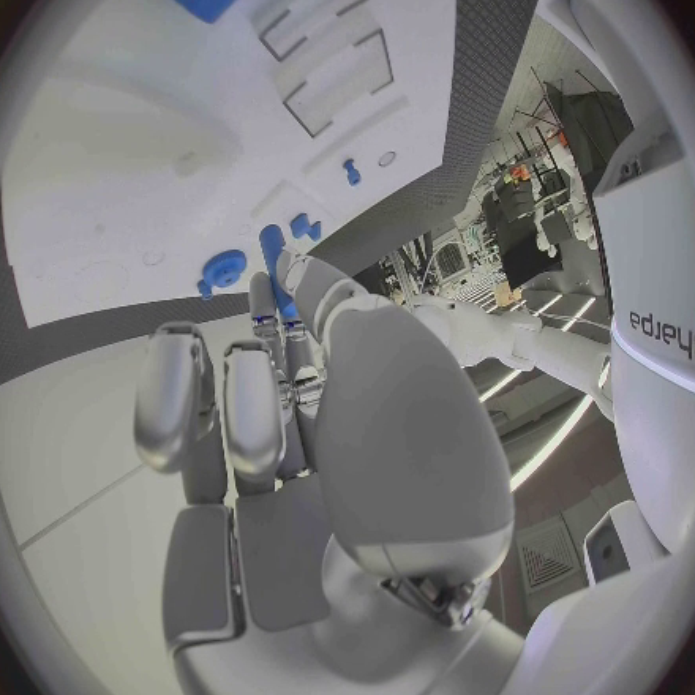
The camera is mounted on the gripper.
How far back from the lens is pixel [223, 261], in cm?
22.0
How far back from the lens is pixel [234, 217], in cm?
17.7
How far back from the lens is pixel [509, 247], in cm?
192.5
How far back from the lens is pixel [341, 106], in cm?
11.6
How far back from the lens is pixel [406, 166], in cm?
22.7
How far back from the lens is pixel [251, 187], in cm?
15.5
